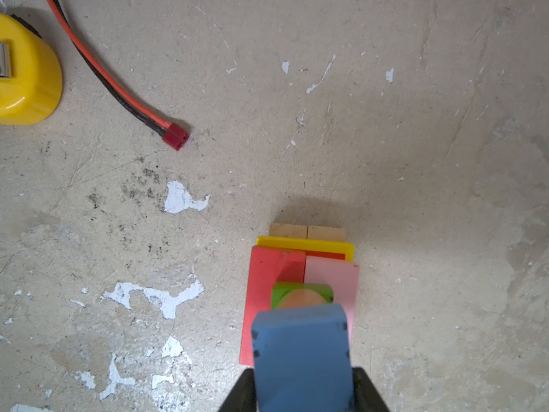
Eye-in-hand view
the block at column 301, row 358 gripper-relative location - Right by 0.001 meters, up by 0.020 meters, back by 0.005 meters.
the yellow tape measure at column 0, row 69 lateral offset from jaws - Left by 0.171 meters.
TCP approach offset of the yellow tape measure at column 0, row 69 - 0.116 meters.
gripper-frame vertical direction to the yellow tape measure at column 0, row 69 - Up.
